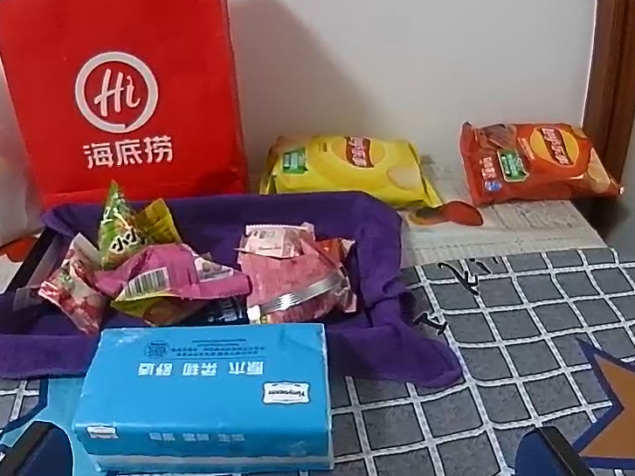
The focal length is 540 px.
To reach the blue tissue pack, does the yellow chip bag @ (x=383, y=168) need to go left or right, judging by the image?
Answer: left
The red chip bag @ (x=509, y=160) stays put; if you carried the red paper bag @ (x=116, y=61) there, would you move it right or left across the image?
Answer: right
To get to the blue tissue pack, which way along the depth axis does the yellow chip bag @ (x=383, y=168) move, closer to the camera or farther from it?
Answer: closer
With the gripper camera view in mind, would the blue tissue pack be wider than 6.2cm? Yes or no?
Answer: yes
On the screen, to get to the red paper bag @ (x=116, y=61), which vertical direction does the red chip bag @ (x=509, y=160) need to take?
Answer: up
Hey, in this wrist-cam shot, is the blue tissue pack down or up from the yellow chip bag @ (x=383, y=168)?
Answer: down
In camera depth, does carrying the red chip bag @ (x=509, y=160) to the blue tissue pack take it farther from the lens or closer to the lens?
Answer: closer
does moving the blue tissue pack to the red paper bag @ (x=116, y=61) mean bringing it closer to the camera or farther from the camera?
Answer: farther
